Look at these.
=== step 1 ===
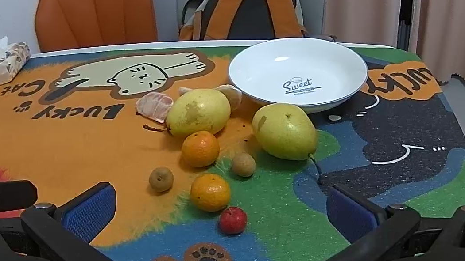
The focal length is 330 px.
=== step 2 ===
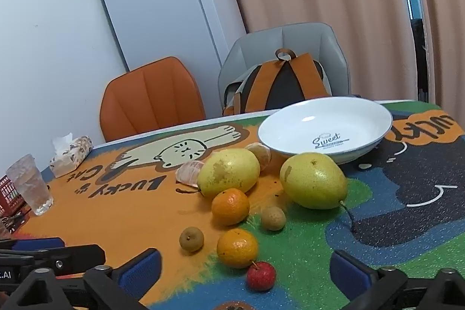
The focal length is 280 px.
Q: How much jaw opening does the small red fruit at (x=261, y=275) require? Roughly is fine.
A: around 27 mm
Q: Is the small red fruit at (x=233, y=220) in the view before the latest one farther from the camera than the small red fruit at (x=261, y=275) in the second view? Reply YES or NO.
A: YES
